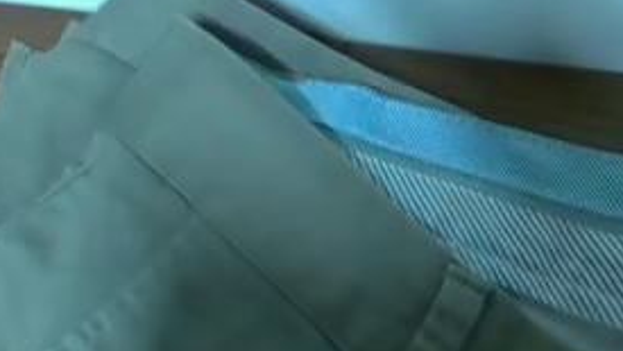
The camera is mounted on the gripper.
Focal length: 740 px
Q: For the spot at pixel (x=327, y=311) and the spot at pixel (x=318, y=19), which is farther from the camera?
A: the spot at pixel (x=318, y=19)
Q: What's the distance from my viewpoint to the spot at pixel (x=404, y=254)?
A: roughly 0.177 m
Q: Find the depth of the spot at pixel (x=286, y=155).
A: roughly 0.185 m
Q: If I'm looking through this camera, how far away is the spot at pixel (x=429, y=254)?
A: roughly 0.177 m
Q: Tell me how far into the scene the spot at pixel (x=368, y=261) sits, measured from the camera.
A: roughly 0.177 m
Q: Now find how far the spot at pixel (x=286, y=155) is from the spot at pixel (x=318, y=19).
A: roughly 0.109 m
Q: Give me the depth of the spot at pixel (x=71, y=295).
A: roughly 0.183 m
Q: The spot at pixel (x=71, y=295) to the spot at pixel (x=429, y=254), how far?
A: roughly 0.090 m
